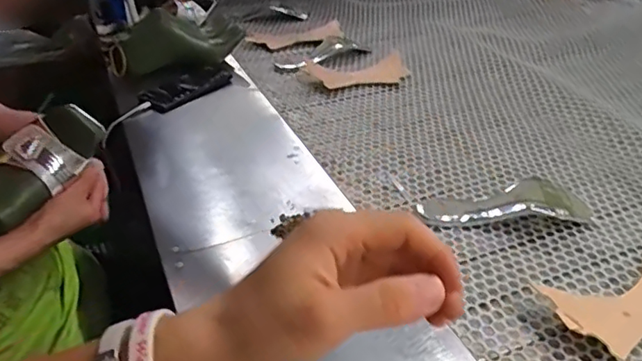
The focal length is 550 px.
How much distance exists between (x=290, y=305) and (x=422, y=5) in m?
1.468

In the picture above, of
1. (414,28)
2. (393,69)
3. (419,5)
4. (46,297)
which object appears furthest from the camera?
(419,5)

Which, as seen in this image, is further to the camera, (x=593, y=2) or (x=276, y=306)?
(x=593, y=2)

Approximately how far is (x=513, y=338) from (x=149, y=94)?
0.726m

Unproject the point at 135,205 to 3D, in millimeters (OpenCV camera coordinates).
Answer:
(-496, 68, 1471)

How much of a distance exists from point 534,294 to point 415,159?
0.994ft

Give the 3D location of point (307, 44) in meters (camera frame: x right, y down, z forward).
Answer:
(-0.032, -0.326, 1.315)

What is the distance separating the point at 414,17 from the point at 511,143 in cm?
69.2

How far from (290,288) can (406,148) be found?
25.24 inches

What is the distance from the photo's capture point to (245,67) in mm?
1242

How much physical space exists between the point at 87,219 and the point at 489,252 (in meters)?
0.510

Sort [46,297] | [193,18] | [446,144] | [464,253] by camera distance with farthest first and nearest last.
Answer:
[193,18], [446,144], [46,297], [464,253]

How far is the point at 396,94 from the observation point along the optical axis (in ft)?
3.491

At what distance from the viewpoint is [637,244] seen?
0.686 metres

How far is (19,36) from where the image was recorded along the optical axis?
80.97 inches

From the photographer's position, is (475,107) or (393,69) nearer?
(475,107)

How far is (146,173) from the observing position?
2.704 feet

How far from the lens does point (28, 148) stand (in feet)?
2.219

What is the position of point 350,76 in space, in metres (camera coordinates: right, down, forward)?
(0.060, -0.212, 1.117)

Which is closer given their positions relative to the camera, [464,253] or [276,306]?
[276,306]

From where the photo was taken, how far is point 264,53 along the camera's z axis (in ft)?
4.170

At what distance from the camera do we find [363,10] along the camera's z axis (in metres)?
1.506

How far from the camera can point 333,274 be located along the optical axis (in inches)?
10.82
